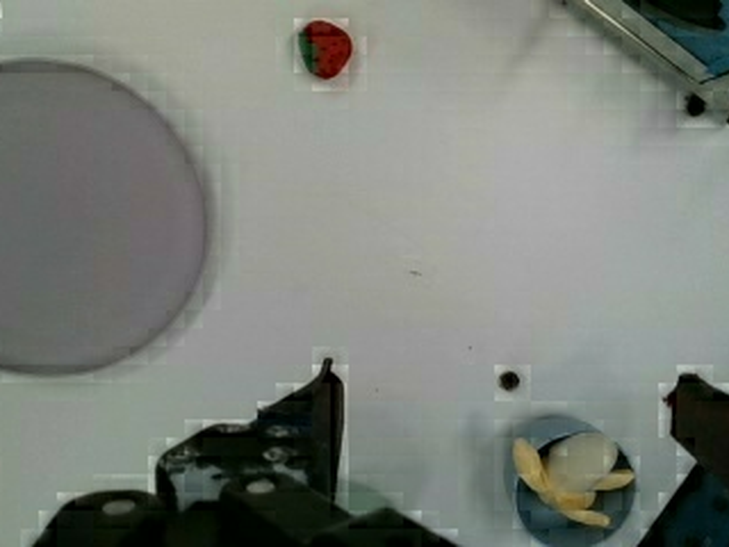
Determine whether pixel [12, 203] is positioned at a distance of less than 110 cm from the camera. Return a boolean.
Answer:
true
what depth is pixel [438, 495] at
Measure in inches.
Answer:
21.3 in
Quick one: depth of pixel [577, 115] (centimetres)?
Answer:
56.0 cm
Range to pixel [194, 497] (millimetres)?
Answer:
104 mm
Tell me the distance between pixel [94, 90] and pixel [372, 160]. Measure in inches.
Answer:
8.3 in
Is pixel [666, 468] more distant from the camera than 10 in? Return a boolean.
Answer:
true
